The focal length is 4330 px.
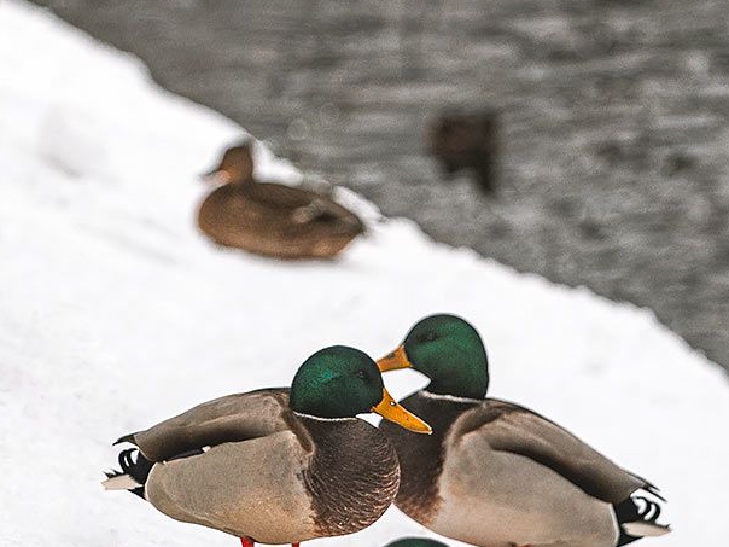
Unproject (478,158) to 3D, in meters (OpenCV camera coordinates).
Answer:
(0.55, -0.55, 20.91)

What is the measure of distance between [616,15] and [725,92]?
2.63 metres

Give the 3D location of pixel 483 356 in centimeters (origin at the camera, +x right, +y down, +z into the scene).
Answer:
(27, 19, 969)

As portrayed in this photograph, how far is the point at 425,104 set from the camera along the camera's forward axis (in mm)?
22456

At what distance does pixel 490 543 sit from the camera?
9.64 meters

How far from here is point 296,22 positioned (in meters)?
24.8

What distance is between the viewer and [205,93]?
887 inches

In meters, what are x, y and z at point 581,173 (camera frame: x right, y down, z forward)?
(1.05, -0.49, 20.96)

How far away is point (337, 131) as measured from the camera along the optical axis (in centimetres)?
2173

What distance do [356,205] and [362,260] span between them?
1.72m

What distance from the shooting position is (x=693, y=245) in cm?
1945

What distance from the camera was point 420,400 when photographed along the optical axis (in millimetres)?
9724

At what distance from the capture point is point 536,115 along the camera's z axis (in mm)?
22385

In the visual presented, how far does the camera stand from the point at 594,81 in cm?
2346
